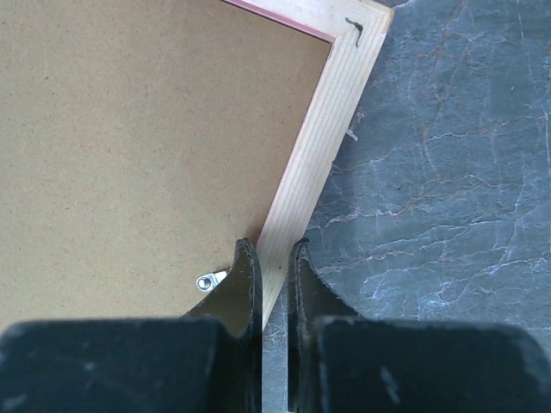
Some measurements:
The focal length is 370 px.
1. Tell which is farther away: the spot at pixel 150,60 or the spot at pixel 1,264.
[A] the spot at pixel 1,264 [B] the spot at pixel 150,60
A
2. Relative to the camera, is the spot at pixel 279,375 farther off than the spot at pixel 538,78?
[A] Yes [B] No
B
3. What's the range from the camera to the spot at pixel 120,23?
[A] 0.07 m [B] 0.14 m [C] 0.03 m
B
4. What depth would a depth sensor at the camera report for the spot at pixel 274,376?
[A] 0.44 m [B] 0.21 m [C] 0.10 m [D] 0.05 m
C
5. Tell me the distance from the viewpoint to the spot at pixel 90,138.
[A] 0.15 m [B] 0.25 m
A
